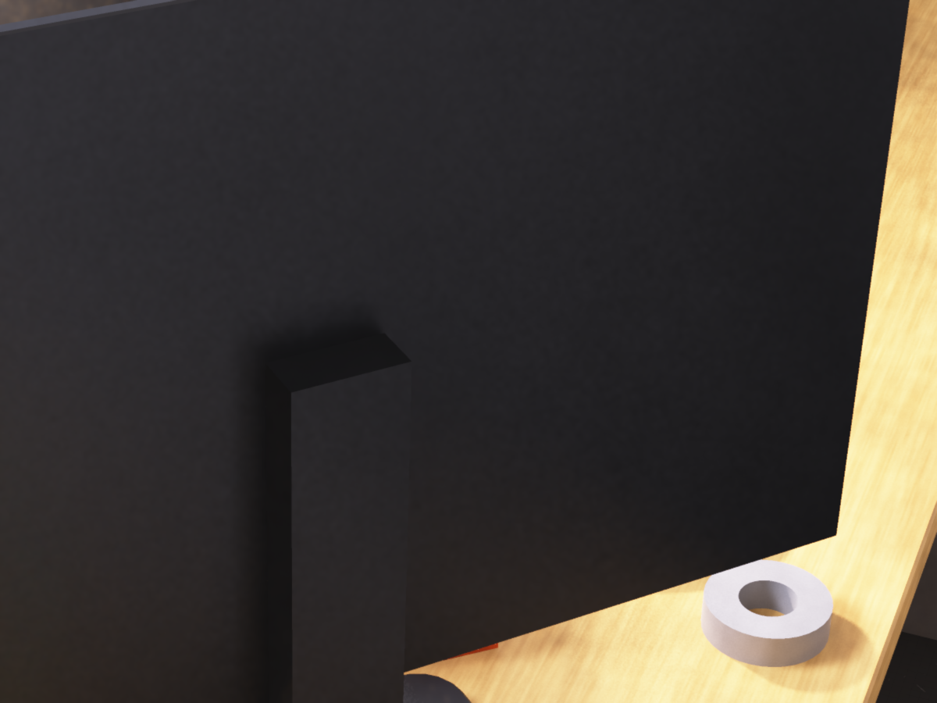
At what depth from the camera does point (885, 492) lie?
1.46 meters

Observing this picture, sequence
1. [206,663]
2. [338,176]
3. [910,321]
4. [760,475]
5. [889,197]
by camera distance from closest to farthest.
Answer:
[338,176], [206,663], [760,475], [910,321], [889,197]

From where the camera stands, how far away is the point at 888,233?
1722 millimetres

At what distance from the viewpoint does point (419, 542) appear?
1123 mm

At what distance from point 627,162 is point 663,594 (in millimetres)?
364

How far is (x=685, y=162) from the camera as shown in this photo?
3.576ft

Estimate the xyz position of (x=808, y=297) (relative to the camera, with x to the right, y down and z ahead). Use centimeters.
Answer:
(15.9, -2.5, 116.9)

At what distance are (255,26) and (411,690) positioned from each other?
44.2cm

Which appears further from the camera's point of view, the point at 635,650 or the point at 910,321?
the point at 910,321

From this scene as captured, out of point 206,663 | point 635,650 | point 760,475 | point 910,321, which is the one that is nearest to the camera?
point 206,663

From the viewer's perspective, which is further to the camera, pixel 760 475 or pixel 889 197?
pixel 889 197

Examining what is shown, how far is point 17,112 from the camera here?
3.013ft

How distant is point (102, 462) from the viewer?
1.01 m

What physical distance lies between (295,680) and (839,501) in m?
0.31

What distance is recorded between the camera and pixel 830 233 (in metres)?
1.16

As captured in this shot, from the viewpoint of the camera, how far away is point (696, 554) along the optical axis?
1.22 m

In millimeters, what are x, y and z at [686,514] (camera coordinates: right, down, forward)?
(105, 78, 1200)

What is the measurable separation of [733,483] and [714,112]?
0.21 m

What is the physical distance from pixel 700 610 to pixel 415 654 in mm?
249

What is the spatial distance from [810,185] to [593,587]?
0.22 m

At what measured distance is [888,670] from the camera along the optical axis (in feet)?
7.79

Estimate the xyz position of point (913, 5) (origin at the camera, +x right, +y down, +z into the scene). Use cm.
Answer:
(36.6, -28.4, 205.4)

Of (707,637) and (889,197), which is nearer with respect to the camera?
(707,637)
